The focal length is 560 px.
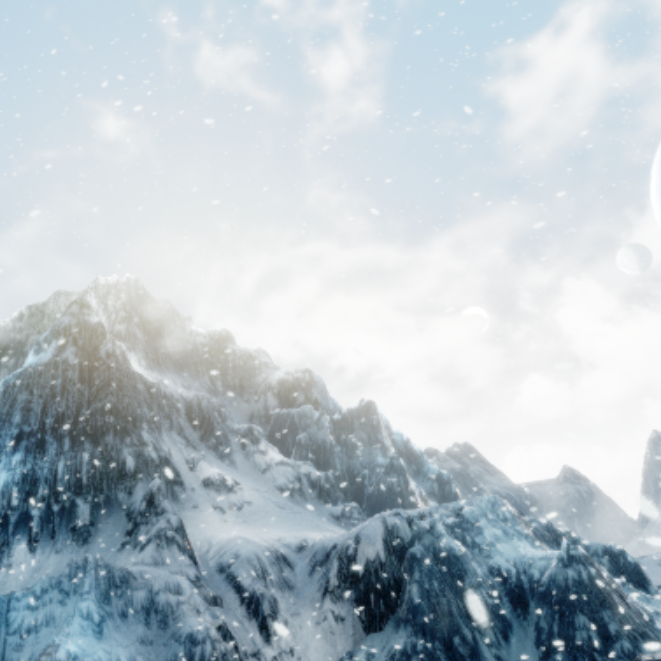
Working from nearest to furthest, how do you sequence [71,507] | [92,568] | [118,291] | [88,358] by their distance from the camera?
[92,568] < [71,507] < [88,358] < [118,291]

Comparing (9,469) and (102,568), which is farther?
(9,469)

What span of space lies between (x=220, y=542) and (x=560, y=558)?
11347 millimetres

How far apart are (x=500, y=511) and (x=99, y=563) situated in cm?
1223

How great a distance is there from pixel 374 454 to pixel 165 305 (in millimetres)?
21991

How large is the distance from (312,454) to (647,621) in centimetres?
2204

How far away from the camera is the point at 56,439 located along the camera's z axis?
78.7 ft

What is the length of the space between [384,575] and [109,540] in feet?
34.9

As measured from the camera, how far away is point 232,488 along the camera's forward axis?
90.7ft

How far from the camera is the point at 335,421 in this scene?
37635mm

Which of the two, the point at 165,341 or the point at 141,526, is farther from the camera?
the point at 165,341

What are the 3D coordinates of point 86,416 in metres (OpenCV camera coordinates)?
(-11.17, 3.90, 25.31)

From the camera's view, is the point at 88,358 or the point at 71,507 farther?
the point at 88,358

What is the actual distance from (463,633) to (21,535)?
51.1ft

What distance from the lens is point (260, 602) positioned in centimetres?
1566

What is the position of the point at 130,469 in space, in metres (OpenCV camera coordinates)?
(-8.55, 5.85, 23.82)

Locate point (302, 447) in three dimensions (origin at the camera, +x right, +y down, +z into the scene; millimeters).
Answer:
(-1839, 7082, 34535)

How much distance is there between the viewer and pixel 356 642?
1554cm

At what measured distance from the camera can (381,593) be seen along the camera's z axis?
16192 mm

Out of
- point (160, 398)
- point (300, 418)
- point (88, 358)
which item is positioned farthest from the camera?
point (300, 418)

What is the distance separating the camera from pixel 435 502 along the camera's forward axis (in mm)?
36492

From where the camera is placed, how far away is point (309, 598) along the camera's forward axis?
1682 cm

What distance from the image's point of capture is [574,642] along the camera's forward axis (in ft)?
45.8
